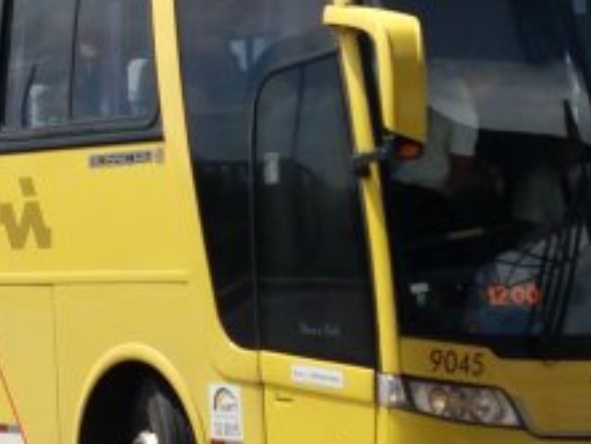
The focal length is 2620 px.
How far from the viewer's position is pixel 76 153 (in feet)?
42.5

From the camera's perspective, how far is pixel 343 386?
36.5ft

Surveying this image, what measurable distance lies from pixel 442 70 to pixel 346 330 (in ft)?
3.89

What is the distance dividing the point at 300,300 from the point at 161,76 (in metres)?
1.50

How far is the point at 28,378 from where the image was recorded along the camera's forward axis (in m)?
13.4

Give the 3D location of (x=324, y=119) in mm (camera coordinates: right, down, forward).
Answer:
(127, -445, 11332)

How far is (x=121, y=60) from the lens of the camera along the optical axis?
1267 centimetres

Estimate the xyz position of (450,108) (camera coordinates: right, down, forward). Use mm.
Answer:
(660, -484, 11170)

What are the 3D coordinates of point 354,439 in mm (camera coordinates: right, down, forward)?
(247, 916, 11068)

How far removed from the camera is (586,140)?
1133 cm

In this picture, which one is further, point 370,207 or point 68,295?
point 68,295

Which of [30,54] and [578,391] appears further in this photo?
[30,54]

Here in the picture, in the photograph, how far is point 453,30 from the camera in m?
11.4

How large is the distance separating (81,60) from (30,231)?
0.97m

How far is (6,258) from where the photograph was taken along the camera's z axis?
1361cm

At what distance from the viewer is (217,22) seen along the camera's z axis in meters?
12.0

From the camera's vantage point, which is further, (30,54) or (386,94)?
(30,54)

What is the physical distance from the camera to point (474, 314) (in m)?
11.0

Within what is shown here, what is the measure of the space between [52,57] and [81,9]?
329mm

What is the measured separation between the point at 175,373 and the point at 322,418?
45.4 inches

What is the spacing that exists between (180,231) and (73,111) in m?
1.23
